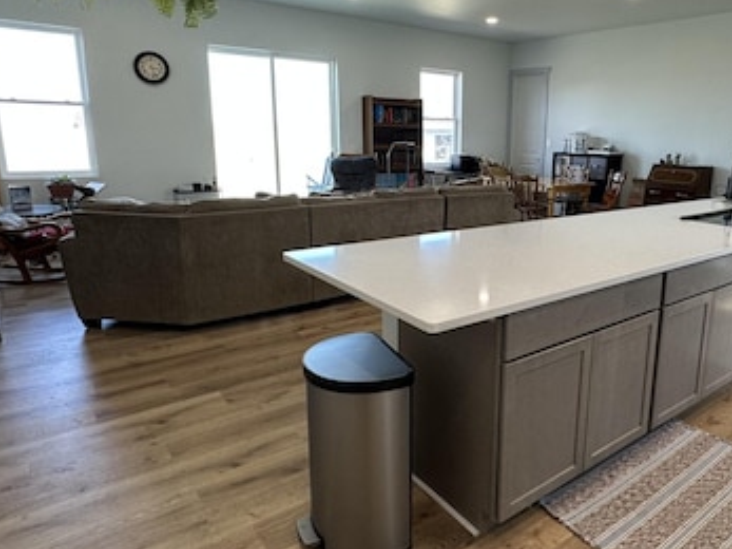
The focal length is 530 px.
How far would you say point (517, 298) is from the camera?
1.50 m

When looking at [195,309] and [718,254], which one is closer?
[718,254]

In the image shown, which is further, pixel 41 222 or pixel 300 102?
pixel 300 102

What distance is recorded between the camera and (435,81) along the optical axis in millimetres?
8381

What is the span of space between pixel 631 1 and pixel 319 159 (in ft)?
14.8

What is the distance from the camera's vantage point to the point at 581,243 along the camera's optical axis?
7.24ft

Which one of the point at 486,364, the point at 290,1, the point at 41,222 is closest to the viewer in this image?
the point at 486,364

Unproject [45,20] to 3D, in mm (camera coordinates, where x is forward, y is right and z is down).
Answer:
(5992, -3097, -2574)

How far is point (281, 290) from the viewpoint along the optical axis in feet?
13.7

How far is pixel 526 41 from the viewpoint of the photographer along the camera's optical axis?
844 cm

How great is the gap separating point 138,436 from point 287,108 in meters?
5.52

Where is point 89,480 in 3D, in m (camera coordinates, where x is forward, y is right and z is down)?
(2.41, -1.04, 0.80)

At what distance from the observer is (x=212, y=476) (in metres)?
2.36

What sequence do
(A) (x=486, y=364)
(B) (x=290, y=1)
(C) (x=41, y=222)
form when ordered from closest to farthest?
1. (A) (x=486, y=364)
2. (C) (x=41, y=222)
3. (B) (x=290, y=1)

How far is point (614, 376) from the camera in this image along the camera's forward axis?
1.90 m

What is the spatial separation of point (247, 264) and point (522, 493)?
275 cm

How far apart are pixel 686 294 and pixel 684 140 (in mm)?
5652

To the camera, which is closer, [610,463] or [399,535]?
[399,535]

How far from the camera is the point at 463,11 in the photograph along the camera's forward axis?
6586mm

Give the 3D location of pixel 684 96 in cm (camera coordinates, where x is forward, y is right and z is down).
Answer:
(633, 429, -240)

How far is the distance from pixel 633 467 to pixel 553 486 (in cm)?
52

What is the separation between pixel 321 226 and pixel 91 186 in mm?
3090

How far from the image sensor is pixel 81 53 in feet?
20.4
